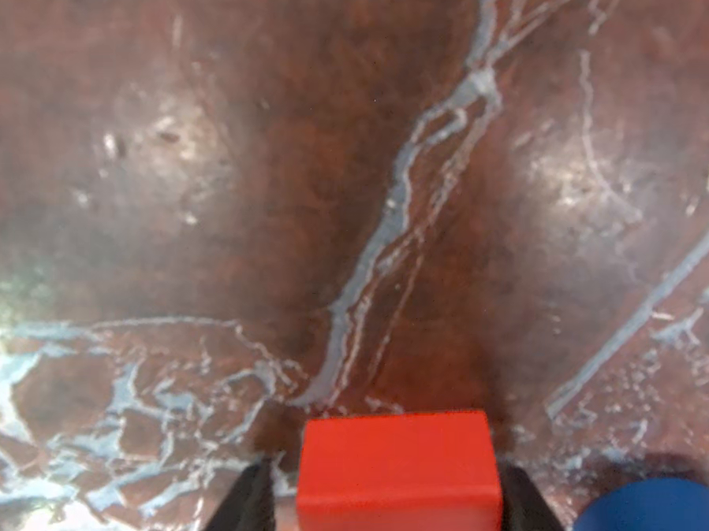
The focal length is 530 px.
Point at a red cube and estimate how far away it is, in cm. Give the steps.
Location: (401, 502)
Opposite edges: (300, 521), (501, 509)
Span in pixels = √((501 − 300)² + (521 − 509)²) = 201 px
Real span ≈ 3.0 cm
Distance = focal length × real span / span in pixels = 530 × 3.0 / 201 = 7.9 cm
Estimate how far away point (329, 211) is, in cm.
7.3
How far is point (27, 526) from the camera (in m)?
0.103
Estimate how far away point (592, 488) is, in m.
0.101
